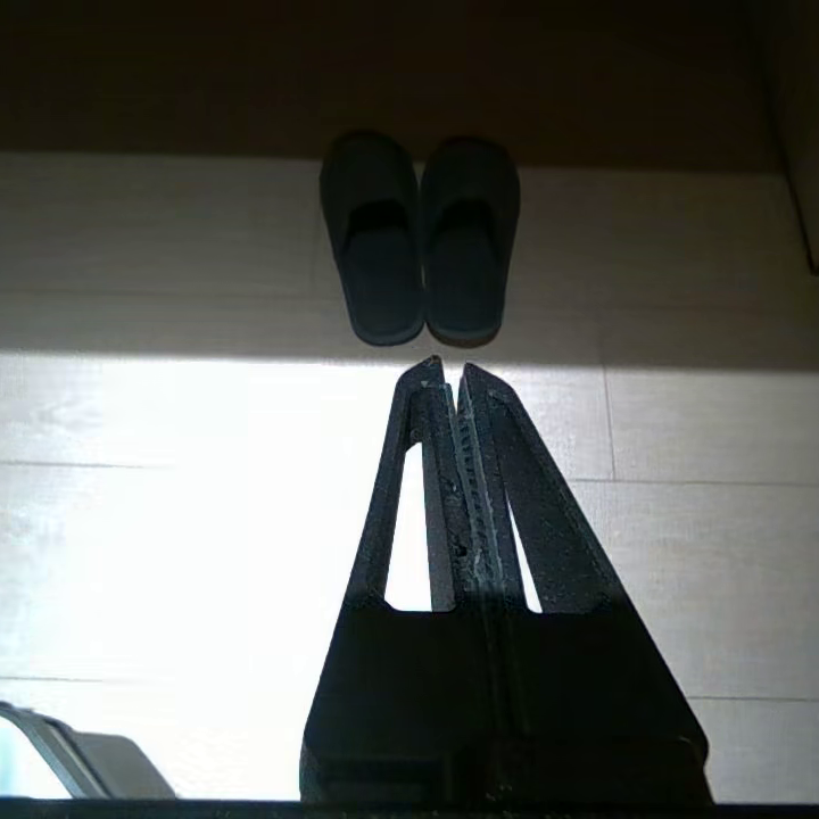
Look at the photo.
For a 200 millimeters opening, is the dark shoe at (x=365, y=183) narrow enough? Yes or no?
yes
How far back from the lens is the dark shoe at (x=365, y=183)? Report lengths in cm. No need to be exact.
77
